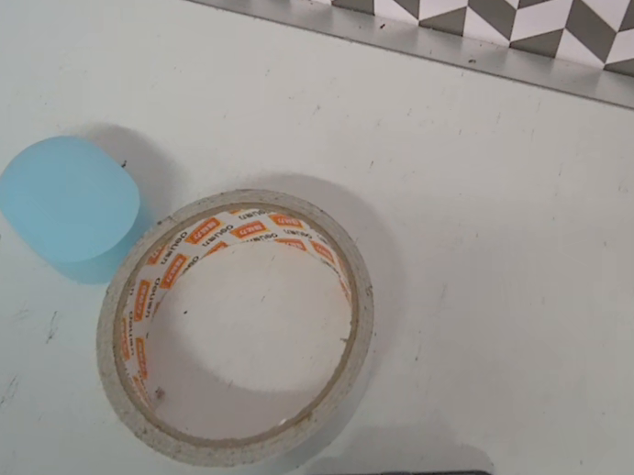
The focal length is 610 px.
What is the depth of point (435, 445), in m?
0.212
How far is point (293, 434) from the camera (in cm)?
18.9
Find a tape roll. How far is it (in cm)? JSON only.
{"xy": [252, 216], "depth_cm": 23.9}
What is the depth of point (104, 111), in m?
0.287
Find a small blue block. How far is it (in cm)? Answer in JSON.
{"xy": [69, 198], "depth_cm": 23.3}
